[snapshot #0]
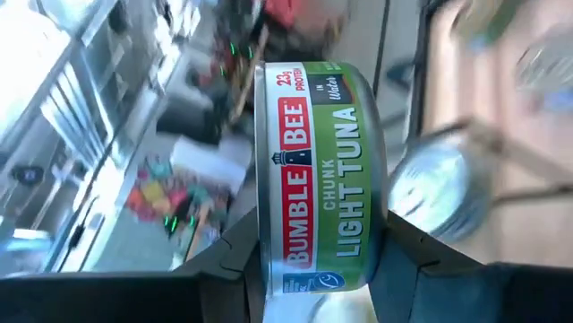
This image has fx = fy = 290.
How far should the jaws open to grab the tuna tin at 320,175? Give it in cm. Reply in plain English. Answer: It measures about 3 centimetres.
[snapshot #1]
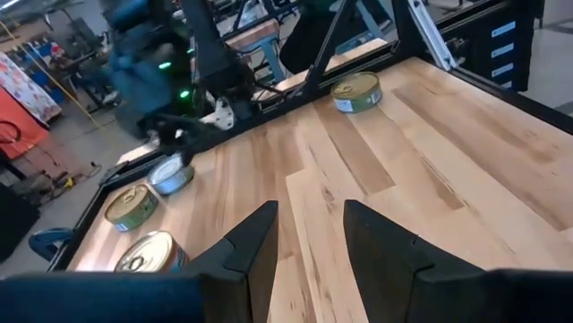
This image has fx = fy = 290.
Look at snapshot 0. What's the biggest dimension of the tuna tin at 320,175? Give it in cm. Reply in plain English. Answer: Looks like 7 centimetres.
